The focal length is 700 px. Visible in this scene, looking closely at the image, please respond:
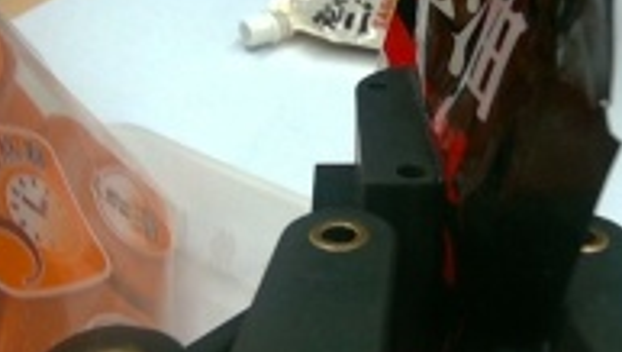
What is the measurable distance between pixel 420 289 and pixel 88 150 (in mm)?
176

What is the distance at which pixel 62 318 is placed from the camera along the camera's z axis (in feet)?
0.60

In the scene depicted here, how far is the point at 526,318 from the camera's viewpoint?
68 mm

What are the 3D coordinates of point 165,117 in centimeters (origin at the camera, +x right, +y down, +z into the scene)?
(-7.5, -3.1, 37.3)

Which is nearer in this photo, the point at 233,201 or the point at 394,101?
the point at 394,101

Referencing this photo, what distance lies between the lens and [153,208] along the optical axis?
256 mm

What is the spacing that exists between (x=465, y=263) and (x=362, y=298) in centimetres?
1.5

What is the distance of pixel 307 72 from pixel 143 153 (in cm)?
14.1

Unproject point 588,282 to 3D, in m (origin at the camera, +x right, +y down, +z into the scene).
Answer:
(0.029, 0.011, 0.070)

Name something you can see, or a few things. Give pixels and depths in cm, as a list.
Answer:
- dark red flat sachet (514, 85): 6.7 cm

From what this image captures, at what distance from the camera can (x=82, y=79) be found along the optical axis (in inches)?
15.99

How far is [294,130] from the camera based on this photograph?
360 mm

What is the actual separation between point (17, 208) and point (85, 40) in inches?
10.57

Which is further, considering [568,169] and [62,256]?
[62,256]

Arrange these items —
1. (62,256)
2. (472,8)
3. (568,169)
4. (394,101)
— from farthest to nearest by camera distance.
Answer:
(62,256)
(394,101)
(472,8)
(568,169)

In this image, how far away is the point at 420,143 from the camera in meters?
0.09

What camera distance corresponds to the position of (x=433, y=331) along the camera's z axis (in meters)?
0.09

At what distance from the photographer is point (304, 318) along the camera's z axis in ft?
0.21
